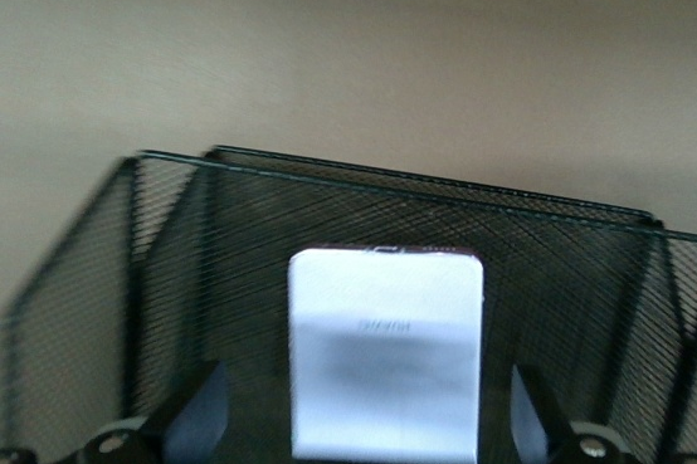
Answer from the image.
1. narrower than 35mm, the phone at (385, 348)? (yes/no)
no
